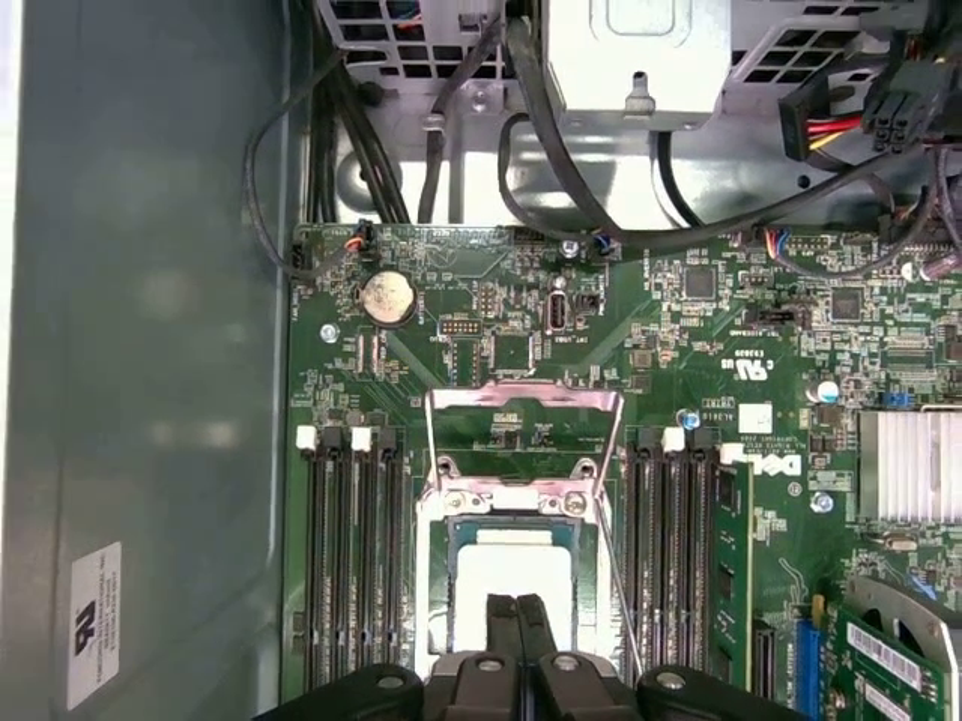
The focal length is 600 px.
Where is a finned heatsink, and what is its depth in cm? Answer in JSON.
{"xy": [910, 466], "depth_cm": 22.1}
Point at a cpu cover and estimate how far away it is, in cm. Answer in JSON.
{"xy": [520, 397], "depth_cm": 22.8}
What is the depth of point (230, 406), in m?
0.19
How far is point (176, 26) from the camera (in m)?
0.15
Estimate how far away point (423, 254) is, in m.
0.24
